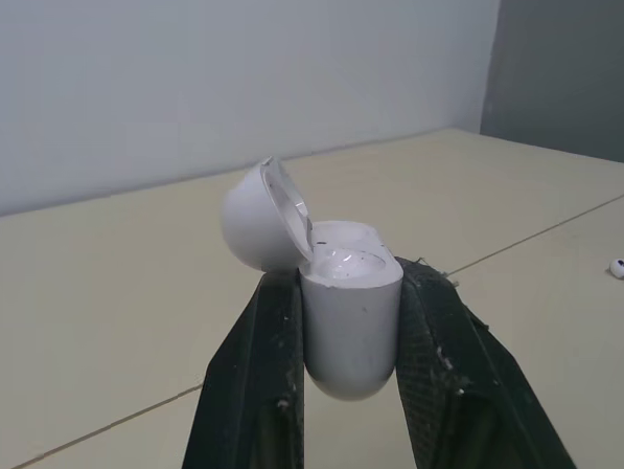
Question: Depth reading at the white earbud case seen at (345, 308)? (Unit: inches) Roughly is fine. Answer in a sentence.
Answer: Relative to the camera, the white earbud case seen at (345, 308) sits at a depth of 3 inches.

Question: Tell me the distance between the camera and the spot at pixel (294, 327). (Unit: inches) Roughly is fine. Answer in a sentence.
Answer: Relative to the camera, the spot at pixel (294, 327) sits at a depth of 3 inches.

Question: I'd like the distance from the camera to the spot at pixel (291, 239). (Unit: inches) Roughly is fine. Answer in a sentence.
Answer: The spot at pixel (291, 239) lies at roughly 3 inches from the camera.

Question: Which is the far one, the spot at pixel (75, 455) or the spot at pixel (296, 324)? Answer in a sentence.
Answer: Measured from the camera, the farther of the spot at pixel (75, 455) and the spot at pixel (296, 324) is the spot at pixel (75, 455).

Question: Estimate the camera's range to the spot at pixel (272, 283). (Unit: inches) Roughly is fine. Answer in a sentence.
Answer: The distance from the camera to the spot at pixel (272, 283) is 3 inches.

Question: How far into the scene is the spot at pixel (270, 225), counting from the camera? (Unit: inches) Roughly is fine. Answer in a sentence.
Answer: Measured from the camera, the spot at pixel (270, 225) is 3 inches away.

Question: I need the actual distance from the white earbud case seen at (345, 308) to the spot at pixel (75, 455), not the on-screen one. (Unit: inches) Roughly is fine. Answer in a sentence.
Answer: Going straight from the white earbud case seen at (345, 308) to the spot at pixel (75, 455) covers 8 inches.

